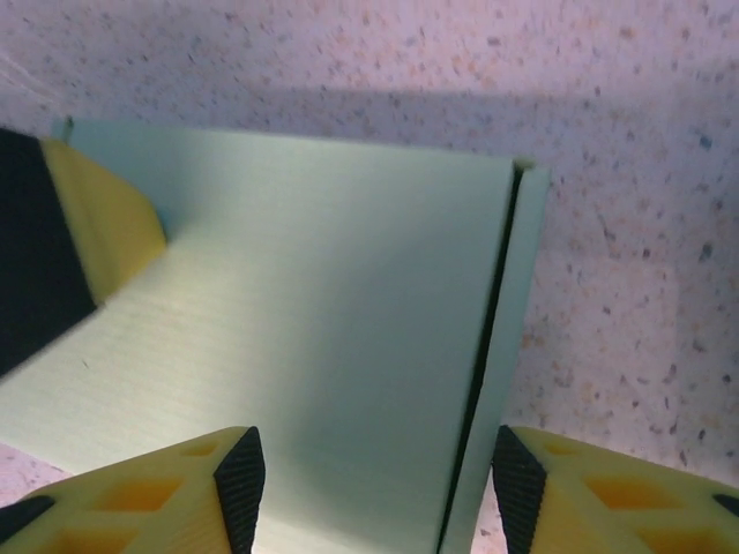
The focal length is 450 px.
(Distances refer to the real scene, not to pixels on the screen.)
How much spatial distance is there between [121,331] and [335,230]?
69mm

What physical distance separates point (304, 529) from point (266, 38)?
0.174 meters

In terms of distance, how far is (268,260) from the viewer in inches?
4.58

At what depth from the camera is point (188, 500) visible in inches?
2.45

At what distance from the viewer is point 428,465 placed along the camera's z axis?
3.92 inches

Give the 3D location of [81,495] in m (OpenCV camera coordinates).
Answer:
(-0.041, 0.030, 0.063)

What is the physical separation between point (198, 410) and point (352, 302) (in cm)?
5.1

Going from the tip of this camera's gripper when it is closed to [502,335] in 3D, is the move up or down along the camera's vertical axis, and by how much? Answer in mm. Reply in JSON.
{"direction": "up", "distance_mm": 23}

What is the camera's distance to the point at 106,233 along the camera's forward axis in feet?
0.318

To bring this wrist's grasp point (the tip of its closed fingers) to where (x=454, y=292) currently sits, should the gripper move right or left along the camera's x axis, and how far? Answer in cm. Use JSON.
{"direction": "right", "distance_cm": 1.7}

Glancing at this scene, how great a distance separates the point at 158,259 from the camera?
0.126 meters

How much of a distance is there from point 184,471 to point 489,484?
0.090 metres

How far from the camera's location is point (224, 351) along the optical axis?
0.384ft

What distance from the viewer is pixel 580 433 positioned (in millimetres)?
125

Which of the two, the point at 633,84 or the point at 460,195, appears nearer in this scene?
the point at 460,195

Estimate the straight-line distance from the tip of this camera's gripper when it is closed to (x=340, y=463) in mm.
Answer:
17

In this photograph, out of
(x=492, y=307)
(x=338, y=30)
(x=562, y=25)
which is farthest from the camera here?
(x=338, y=30)

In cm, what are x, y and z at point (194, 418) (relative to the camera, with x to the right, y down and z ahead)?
(-4.6, 3.6, 11.8)

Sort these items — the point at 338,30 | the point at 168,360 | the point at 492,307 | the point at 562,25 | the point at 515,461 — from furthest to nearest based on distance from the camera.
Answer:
the point at 338,30, the point at 562,25, the point at 168,360, the point at 492,307, the point at 515,461

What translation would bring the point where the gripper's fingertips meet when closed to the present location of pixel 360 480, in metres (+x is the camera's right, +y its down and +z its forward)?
(-0.004, 0.011, 0.011)

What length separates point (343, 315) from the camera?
0.109 m

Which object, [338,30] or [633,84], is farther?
[338,30]

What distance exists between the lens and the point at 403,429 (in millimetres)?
102

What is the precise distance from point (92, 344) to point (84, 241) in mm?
50

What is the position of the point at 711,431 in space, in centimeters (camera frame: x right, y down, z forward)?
(8.8, 3.9, 11.6)

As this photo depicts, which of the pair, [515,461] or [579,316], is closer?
[515,461]

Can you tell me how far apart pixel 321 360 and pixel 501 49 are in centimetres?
11.8
